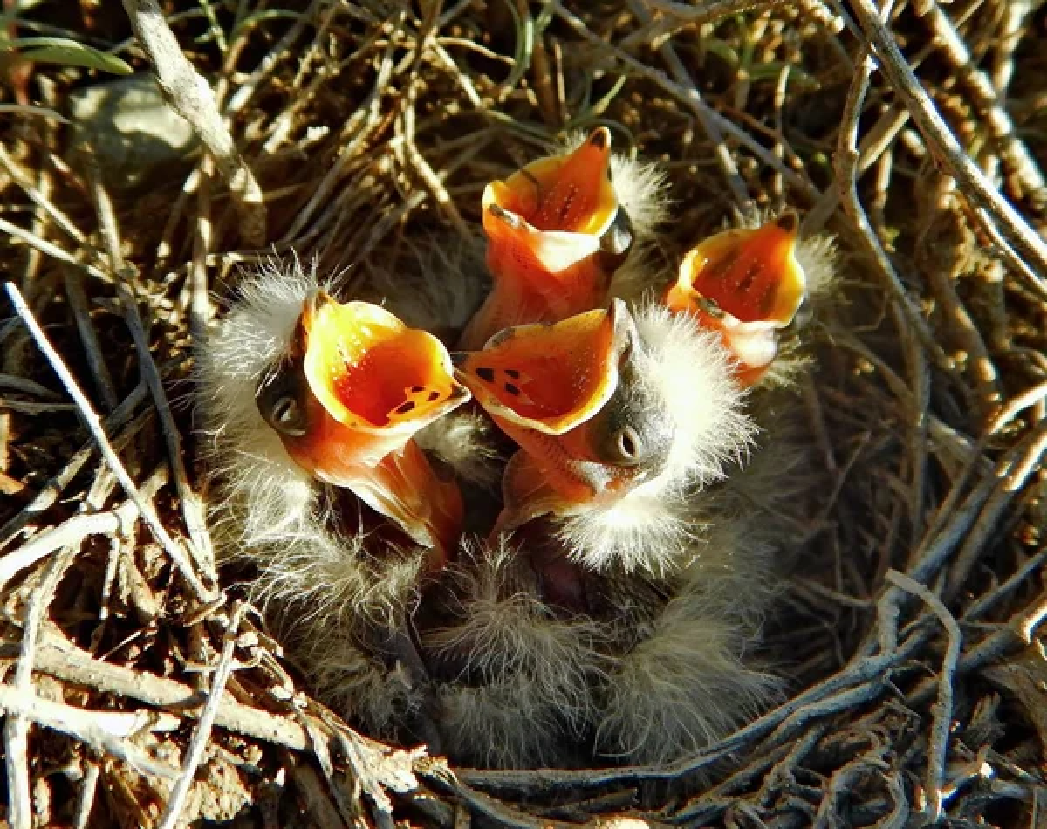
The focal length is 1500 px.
For the baby bird @ column 609, row 426, the width is one inch.
In the real scene, the bird chick @ column 337, row 402 and the baby bird @ column 609, row 426 are separated by one inch, point to point.
